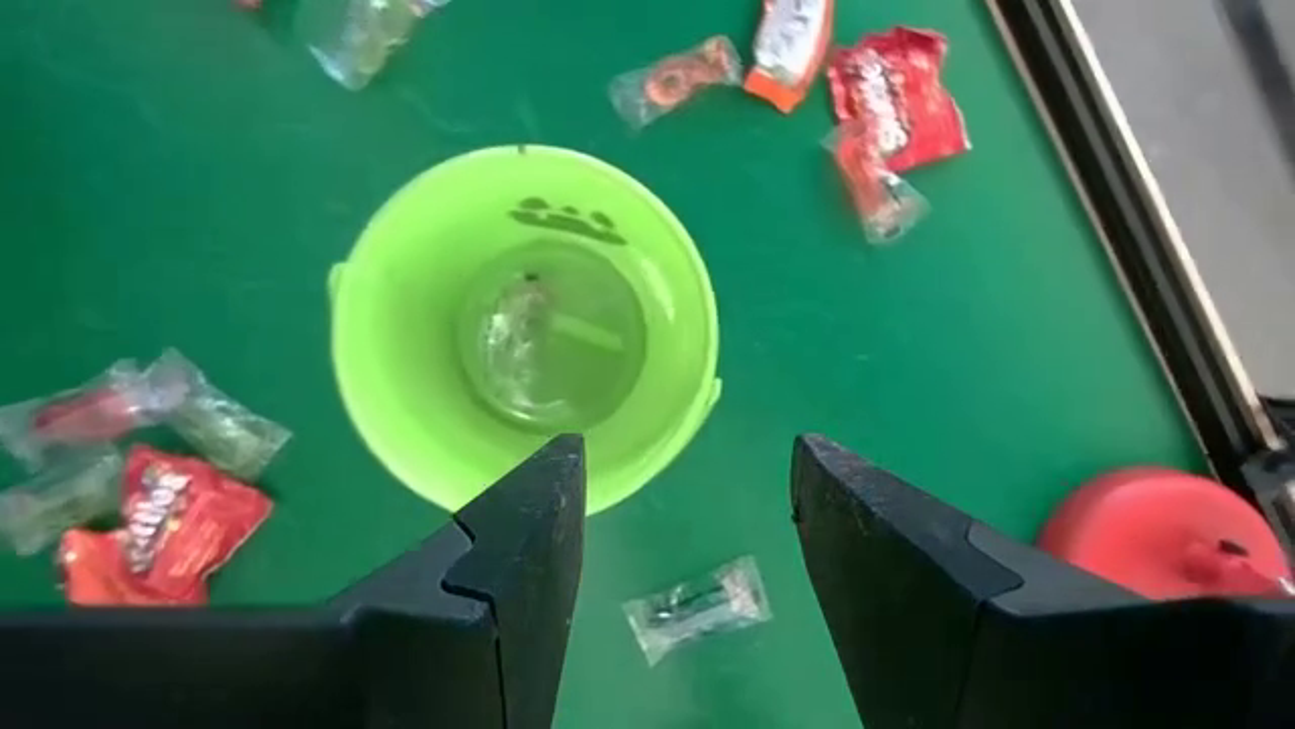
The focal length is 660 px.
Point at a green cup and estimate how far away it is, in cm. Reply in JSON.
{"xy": [529, 325], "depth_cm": 34.8}
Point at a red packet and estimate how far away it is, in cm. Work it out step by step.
Location: (893, 98)
Edge pixels: (837, 113), (946, 89)
Apparent span = √((946 − 837)² + (113 − 89)²) = 112 px
Actual span ≈ 6.2 cm
Depth = focal length × actual span ÷ apparent span = 660 × 6.2 ÷ 112 = 36.5 cm
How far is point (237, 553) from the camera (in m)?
0.358
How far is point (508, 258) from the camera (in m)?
0.359
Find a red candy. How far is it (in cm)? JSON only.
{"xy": [195, 513], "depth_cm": 34.4}
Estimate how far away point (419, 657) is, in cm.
4.4
